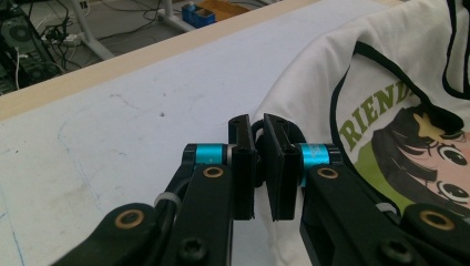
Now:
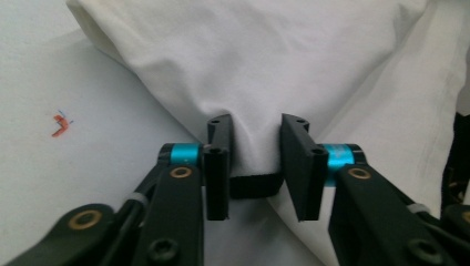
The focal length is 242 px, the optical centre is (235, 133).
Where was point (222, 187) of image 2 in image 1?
on the gripper
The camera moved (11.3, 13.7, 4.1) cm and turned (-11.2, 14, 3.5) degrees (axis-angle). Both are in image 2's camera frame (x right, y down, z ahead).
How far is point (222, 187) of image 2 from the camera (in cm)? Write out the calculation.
Same point in image 1: it moves with the camera, so can't triangulate
Estimated depth ≈ 7.4 cm
